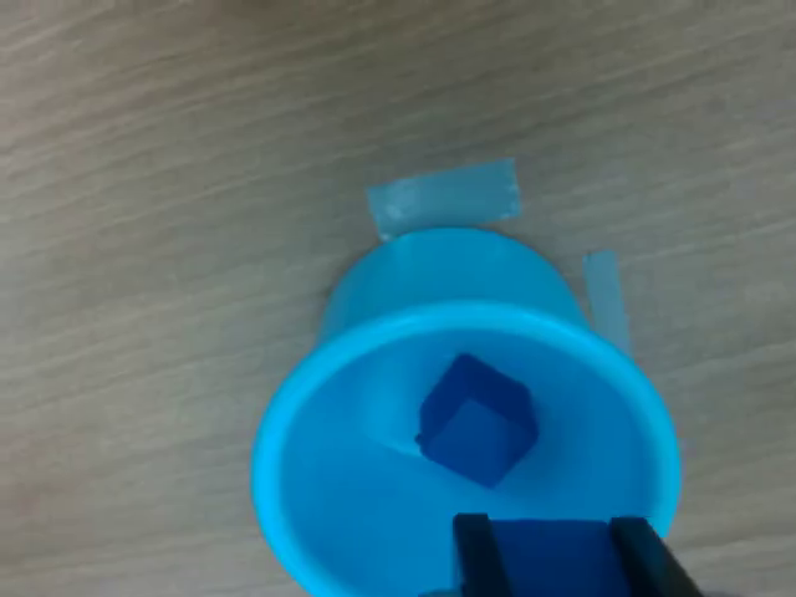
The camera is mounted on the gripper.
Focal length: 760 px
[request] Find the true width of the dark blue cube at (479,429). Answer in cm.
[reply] I'd put it at 3.6 centimeters.
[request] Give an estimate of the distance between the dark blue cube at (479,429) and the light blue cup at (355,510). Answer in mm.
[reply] About 43 millimeters.
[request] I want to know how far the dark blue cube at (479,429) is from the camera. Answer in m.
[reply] It's roughly 0.223 meters from the lens.
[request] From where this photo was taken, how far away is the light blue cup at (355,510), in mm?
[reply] 220 millimeters.
